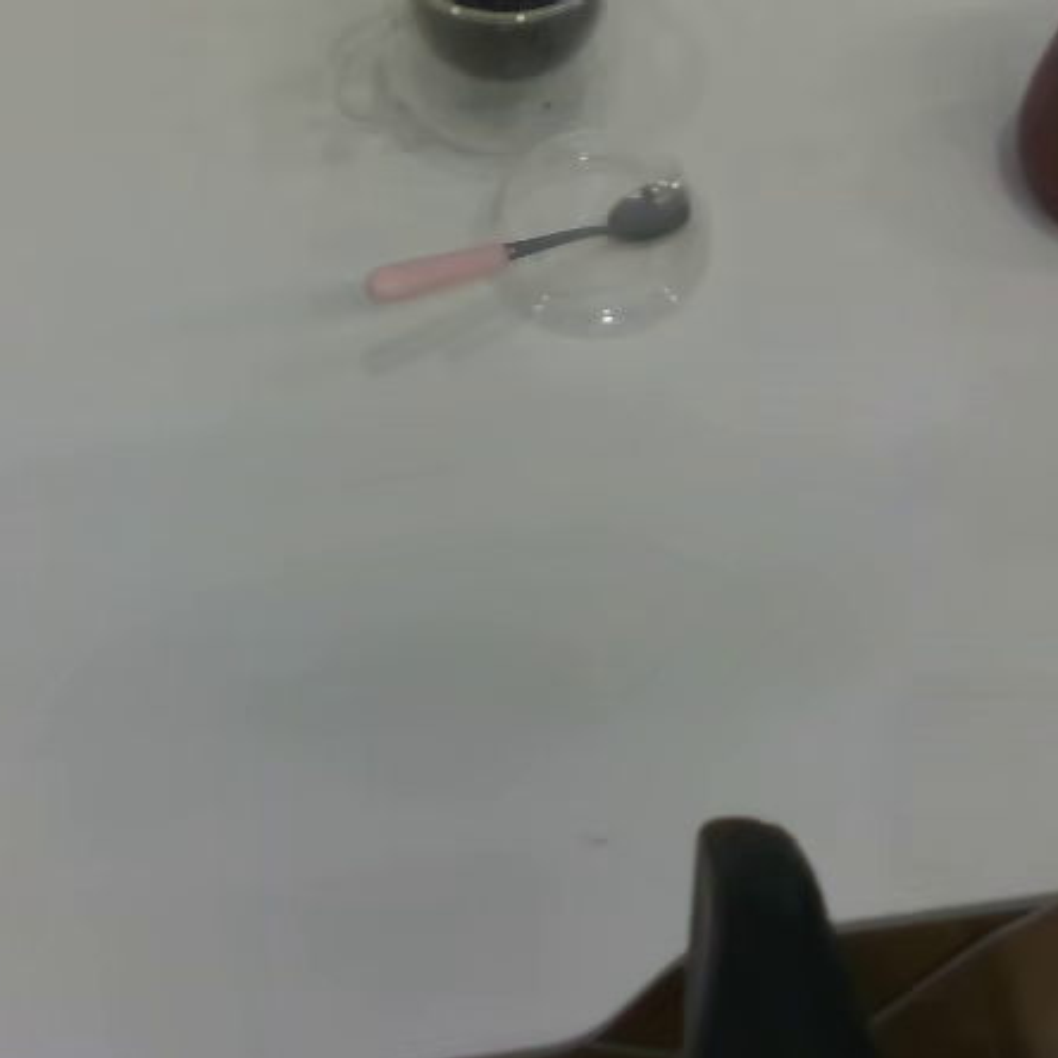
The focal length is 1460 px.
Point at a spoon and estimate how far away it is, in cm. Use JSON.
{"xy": [654, 213], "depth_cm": 57.2}
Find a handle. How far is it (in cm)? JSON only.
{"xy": [403, 279], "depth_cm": 56.1}
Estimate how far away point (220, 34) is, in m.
0.619
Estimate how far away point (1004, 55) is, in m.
0.606
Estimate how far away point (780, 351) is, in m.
0.549
